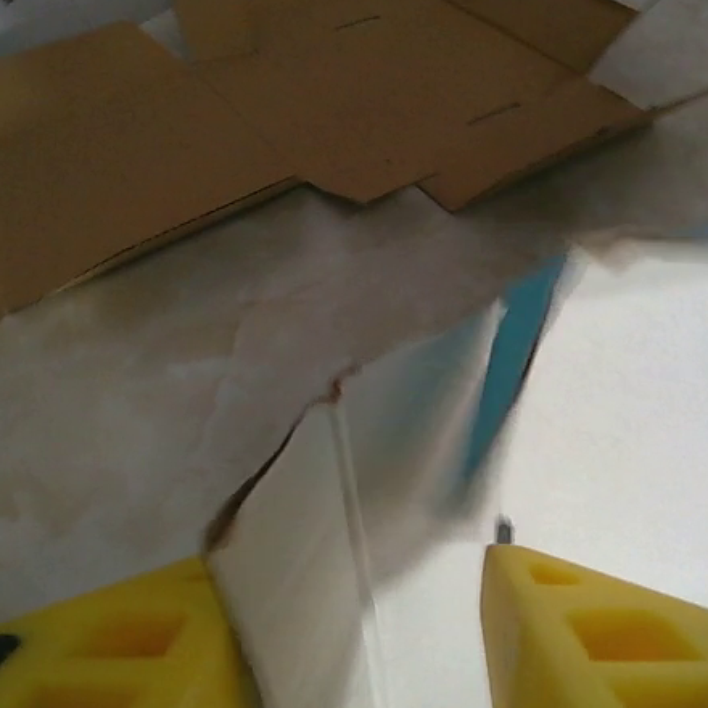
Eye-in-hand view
What offset, measured in the gripper's frame, separates the fingertips from the brown cardboard at (356, 82), in cm? Answer in JSON. Count right and down and forward as positive.
Answer:
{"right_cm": -1.3, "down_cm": -4.6, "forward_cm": 35.2}
